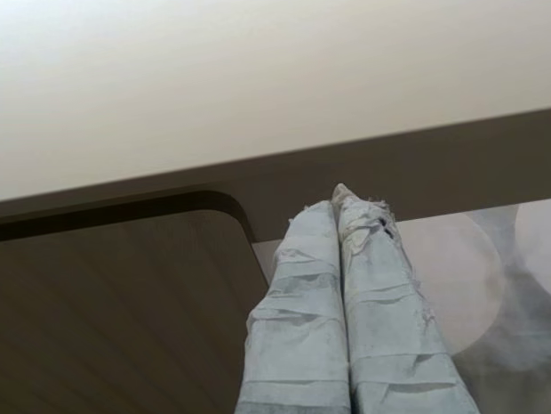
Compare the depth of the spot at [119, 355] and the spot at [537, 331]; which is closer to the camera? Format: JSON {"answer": "spot at [119, 355]"}
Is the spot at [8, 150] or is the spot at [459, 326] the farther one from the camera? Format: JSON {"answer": "spot at [459, 326]"}
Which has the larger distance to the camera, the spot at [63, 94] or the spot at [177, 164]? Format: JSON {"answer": "spot at [63, 94]"}
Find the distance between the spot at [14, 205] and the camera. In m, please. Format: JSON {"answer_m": 0.362}
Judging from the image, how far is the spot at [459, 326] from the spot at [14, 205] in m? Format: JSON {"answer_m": 0.528}
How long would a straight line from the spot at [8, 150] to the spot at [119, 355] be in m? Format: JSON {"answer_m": 0.236}
